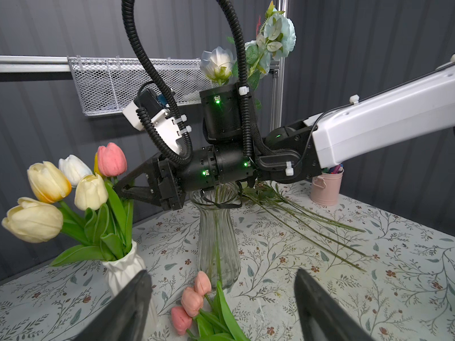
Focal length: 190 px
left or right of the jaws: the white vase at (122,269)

Left

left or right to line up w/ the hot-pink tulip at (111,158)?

Left

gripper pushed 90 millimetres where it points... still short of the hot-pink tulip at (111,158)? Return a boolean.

True

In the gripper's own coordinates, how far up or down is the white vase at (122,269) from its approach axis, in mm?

Down: 168 millimetres

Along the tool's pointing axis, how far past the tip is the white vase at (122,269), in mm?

133 millimetres

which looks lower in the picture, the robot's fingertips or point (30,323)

Point (30,323)

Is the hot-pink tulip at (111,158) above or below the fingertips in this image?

Above

